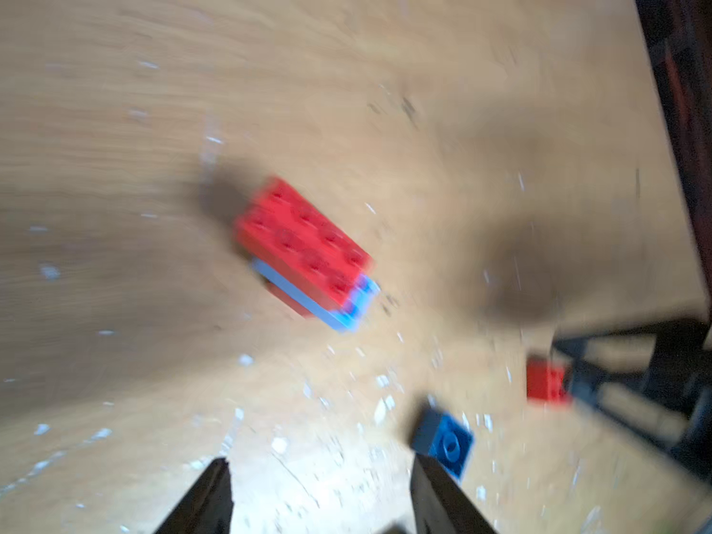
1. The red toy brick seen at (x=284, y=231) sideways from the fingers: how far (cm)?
Around 1.5 cm to the left.
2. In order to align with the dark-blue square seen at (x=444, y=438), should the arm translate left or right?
That's right.
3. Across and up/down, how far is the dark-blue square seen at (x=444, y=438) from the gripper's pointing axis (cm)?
Move 8.9 cm to the right and 9.9 cm down.
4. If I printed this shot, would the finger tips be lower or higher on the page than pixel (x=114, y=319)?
The finger tips are lower in the shot.
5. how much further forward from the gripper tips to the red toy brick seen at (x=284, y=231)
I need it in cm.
Still 8.4 cm.
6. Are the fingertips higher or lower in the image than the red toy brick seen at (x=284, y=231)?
In the image, the fingertips appear lower than the red toy brick seen at (x=284, y=231).
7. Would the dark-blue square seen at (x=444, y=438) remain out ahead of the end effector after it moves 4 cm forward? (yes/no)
Yes
